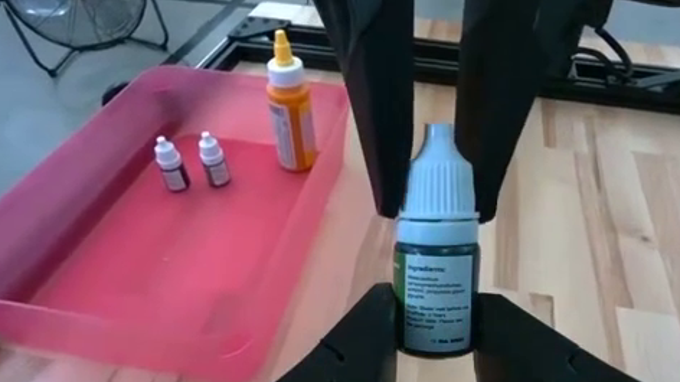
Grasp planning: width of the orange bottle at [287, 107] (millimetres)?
about 33 mm
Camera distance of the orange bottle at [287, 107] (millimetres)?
about 374 mm
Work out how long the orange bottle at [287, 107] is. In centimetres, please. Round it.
about 12 cm
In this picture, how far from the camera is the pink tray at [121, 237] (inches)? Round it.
about 14 in
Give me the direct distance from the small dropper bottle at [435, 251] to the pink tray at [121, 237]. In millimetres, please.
about 347 mm
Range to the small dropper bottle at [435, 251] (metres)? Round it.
about 0.09 m
